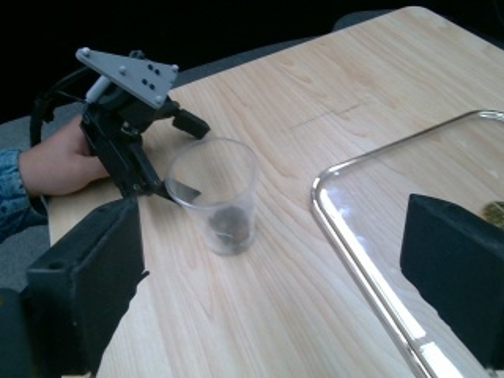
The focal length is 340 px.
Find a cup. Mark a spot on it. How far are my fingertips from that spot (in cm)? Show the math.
Where the fingertips would meet: pixel (270, 208), depth ~ 11.2 cm
Cup: pixel (222, 207), depth ~ 25.3 cm
Ahead = object depth - fingertip depth = 25.3 - 11.2 = 14.1 cm
Right of the fingertips ~ -2.4 cm
Down from the fingertips ~ 0.7 cm
Total distance = sqrt(ahead**2 + right**2 + down**2) = sqrt(14.1**2 + (-2.4)**2 + 0.7**2) = 14.3 cm
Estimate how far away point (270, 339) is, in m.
0.269
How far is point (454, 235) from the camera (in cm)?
7.7
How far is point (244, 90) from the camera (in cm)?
46.1
